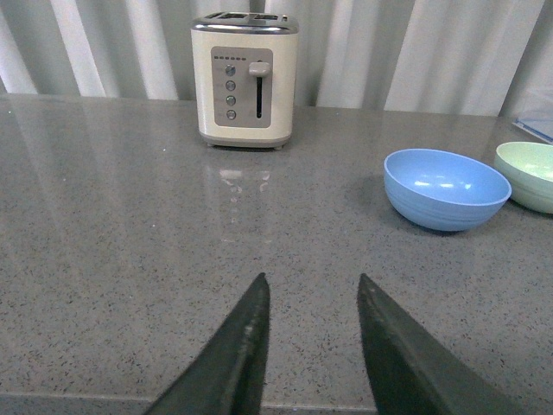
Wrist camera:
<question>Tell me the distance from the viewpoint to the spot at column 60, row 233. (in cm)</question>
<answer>Somewhere near 35.7 cm.</answer>
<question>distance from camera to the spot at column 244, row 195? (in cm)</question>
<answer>That's 43.8 cm.</answer>
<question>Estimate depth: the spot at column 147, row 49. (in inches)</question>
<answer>About 28.7 in from the camera.</answer>
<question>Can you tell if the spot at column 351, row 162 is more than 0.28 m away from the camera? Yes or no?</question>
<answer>yes</answer>
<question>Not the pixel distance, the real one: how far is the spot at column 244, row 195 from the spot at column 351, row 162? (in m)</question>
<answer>~0.196 m</answer>
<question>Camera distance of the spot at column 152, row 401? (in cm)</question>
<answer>About 21.5 cm.</answer>
